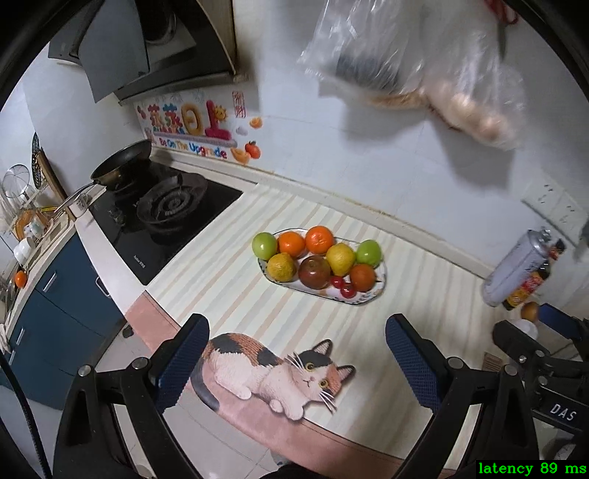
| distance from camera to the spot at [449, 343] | 36 cm |
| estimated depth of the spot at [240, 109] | 52 cm |
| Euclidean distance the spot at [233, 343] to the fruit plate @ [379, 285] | 31 cm |
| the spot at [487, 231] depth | 38 cm |
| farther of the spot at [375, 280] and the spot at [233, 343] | The spot at [375, 280] |
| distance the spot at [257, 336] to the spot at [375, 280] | 26 cm |
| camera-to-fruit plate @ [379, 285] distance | 43 cm |
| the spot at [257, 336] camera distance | 40 cm |
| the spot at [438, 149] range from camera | 35 cm |
